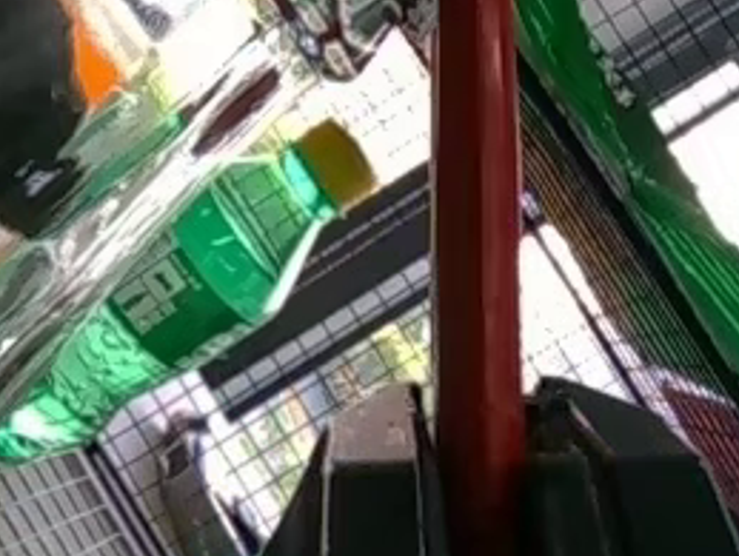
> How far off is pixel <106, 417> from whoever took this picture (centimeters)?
It's 38.7 centimeters away.
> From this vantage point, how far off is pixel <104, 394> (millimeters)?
Roughly 375 millimeters.
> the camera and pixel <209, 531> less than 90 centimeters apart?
Yes.
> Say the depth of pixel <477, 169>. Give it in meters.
About 0.083 meters from the camera.
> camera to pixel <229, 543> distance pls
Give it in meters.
It's about 0.491 meters away.
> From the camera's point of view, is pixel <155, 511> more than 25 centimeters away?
Yes.
